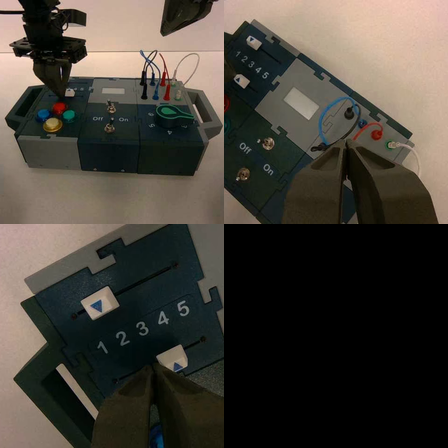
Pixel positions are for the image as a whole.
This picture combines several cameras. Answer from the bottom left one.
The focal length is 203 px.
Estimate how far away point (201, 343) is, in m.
0.14
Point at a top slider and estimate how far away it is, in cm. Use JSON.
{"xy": [99, 307], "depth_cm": 11.3}
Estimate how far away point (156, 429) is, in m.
0.17
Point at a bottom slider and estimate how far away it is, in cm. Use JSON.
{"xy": [172, 358], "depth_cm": 14.0}
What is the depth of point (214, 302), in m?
0.14
